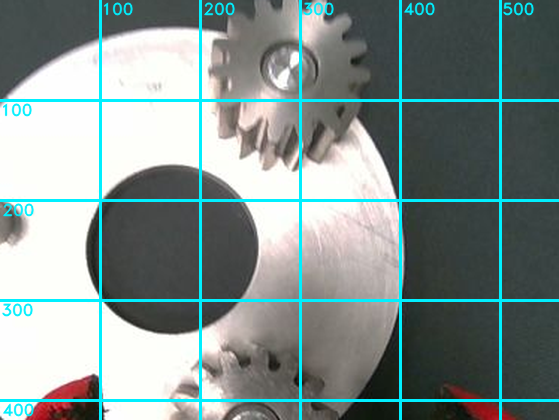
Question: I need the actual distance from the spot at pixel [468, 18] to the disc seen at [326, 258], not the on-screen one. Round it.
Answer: 0.09 m.

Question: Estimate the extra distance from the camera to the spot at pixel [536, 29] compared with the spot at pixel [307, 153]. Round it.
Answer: 0.03 m.

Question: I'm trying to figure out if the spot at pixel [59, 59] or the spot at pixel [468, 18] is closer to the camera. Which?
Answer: The spot at pixel [59, 59].

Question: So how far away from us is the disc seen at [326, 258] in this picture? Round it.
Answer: 0.17 m.

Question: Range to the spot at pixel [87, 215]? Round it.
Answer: 0.16 m.

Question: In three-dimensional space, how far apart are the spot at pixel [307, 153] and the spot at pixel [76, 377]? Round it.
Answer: 0.09 m.

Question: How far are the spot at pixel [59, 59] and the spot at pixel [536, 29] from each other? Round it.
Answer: 0.15 m.

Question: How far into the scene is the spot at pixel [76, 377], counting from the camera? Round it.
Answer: 0.15 m.

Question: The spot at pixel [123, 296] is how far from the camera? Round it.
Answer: 0.17 m.

